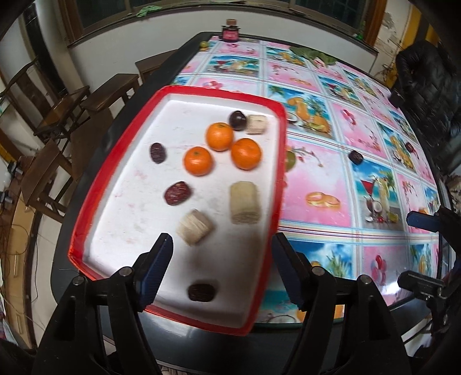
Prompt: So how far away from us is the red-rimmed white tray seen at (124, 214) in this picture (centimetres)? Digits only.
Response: 18.5

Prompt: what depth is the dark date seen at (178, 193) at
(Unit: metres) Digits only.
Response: 0.181

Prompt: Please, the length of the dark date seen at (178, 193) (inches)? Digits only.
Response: 1.2

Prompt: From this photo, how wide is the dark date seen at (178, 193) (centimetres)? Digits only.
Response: 2.1

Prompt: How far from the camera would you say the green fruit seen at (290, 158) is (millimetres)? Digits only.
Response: 208

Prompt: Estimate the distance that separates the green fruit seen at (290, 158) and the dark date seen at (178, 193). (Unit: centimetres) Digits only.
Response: 14.0

